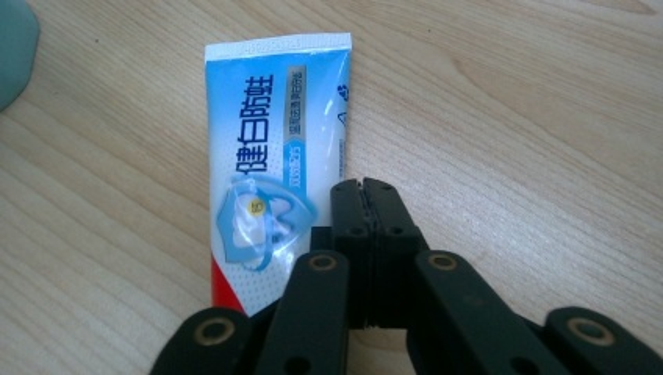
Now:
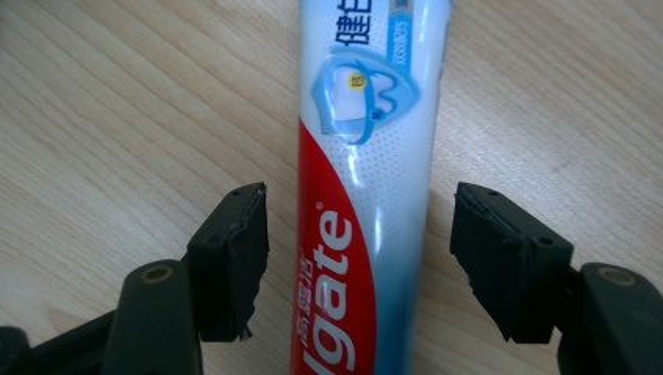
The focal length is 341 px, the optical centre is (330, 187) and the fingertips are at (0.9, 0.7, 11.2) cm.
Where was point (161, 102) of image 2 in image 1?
[92, 234]
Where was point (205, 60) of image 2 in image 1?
[133, 190]
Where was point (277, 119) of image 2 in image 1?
[201, 241]
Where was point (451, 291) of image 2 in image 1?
out of view
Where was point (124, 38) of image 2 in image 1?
[58, 177]
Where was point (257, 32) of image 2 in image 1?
[179, 160]
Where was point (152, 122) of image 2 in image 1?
[82, 255]
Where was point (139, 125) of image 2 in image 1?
[69, 259]
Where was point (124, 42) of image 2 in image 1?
[58, 182]
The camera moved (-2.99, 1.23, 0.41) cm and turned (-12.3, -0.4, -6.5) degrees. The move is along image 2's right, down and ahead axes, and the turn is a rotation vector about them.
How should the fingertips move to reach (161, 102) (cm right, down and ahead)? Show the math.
Same point in image 1: (92, 234)
Lens distortion: small
Corrected for the turn = (92, 234) rotated by (12.3, 0.4, 6.5) degrees = (95, 134)
Shift in x = 95 - 161 = -66 px
Pixels from centre = 95 - 330 = -235 px
Depth = (focal length · move right - pixels from centre · move ahead) / shift = (341 · (-2.99) - (-235) · 0.41) / (-66) = (-1019.59 - (-96.35)) / (-66) = -923.24 / (-66) = 14.0 cm
Right of the camera = (x - centre x) · depth / focal length = (161 - 330) · 14.0 / 341 = -6.9 cm
Down from the camera = (y - centre y) · depth / focal length = (102 - 187) · 14.0 / 341 = -3.5 cm
From the fingertips = (right, down, depth) - fingertips = (-6.9, -3.5, 14.0) - (0.9, 0.7, 11.2) = (-7.8, -4.2, 2.8) cm
Between the fingers? no
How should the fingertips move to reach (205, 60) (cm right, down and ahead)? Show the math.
Same point in image 1: (133, 190)
Lens distortion: small
Corrected for the turn = (133, 190) rotated by (12.3, 0.4, 6.5) degrees = (136, 93)
Shift in x = 136 - 205 = -69 px
Pixels from centre = 136 - 330 = -194 px
Depth = (focal length · move right - pixels from centre · move ahead) / shift = (341 · (-2.99) - (-194) · 0.41) / (-69) = (-1019.59 - (-79.54)) / (-69) = -940.05 / (-69) = 13.6 cm
Right of the camera = (x - centre x) · depth / focal length = (205 - 330) · 13.6 / 341 = -5.0 cm
Down from the camera = (y - centre y) · depth / focal length = (60 - 187) · 13.6 / 341 = -5.1 cm
From the fingertips = (right, down, depth) - fingertips = (-5.0, -5.1, 13.6) - (0.9, 0.7, 11.2) = (-5.9, -5.8, 2.4) cm
Between the fingers? no
